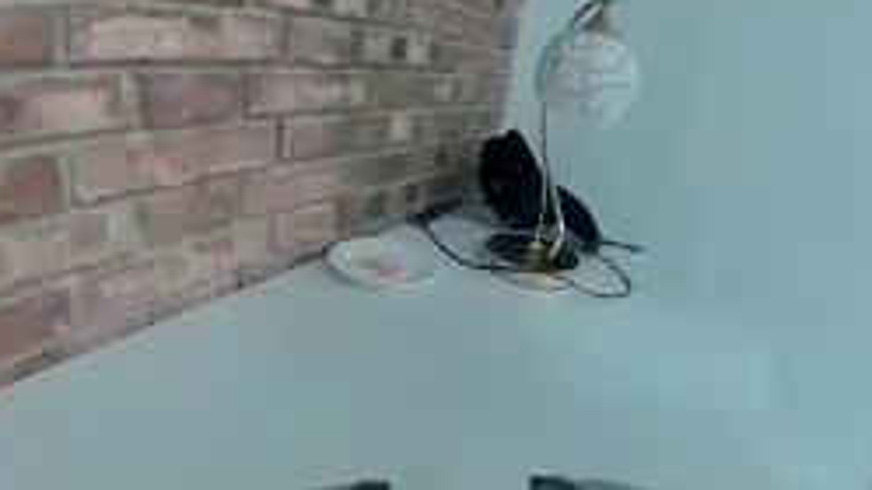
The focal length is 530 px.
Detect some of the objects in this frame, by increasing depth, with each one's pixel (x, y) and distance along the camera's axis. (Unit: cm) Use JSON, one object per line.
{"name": "small white plate", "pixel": [386, 260], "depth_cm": 72.6}
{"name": "black bag", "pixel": [509, 176], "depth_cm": 91.4}

